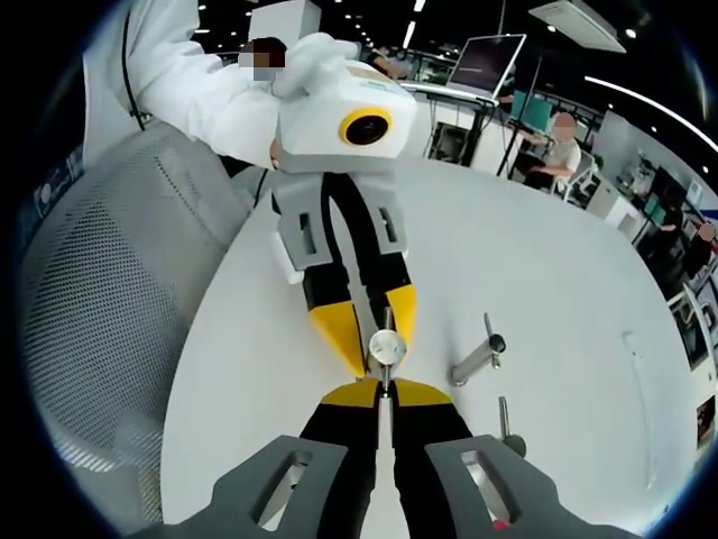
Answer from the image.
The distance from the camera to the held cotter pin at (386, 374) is 11 cm.
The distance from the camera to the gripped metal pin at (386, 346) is 11 cm.
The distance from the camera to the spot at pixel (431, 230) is 29 cm.
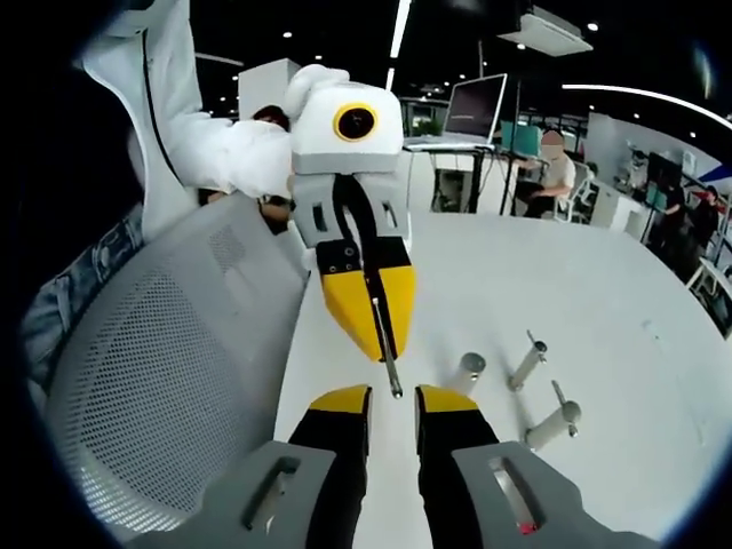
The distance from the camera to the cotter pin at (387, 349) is 11 cm.
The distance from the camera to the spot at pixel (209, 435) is 14 cm.
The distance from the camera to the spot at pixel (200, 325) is 18 cm.
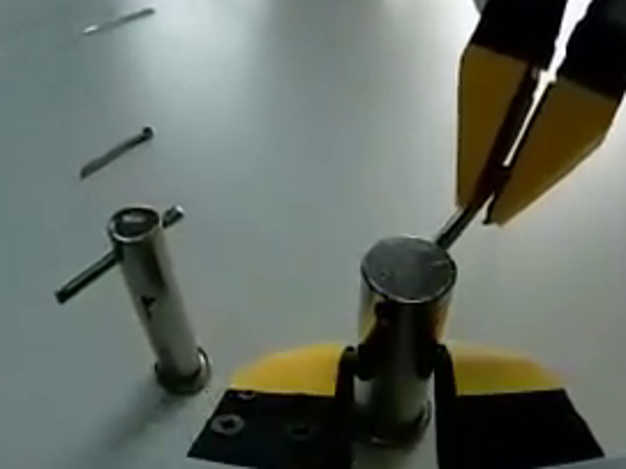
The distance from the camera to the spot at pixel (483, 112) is 13 cm.
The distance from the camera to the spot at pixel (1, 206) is 21 cm.
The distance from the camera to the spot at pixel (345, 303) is 18 cm.
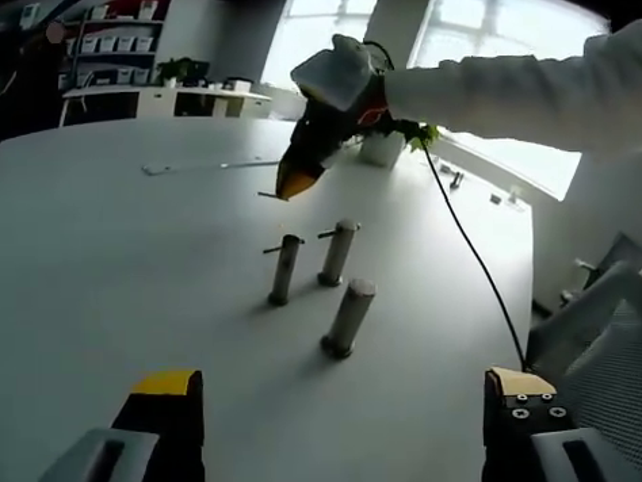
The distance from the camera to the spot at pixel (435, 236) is 49 cm.
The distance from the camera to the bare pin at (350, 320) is 20 cm.
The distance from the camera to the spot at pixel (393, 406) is 18 cm.
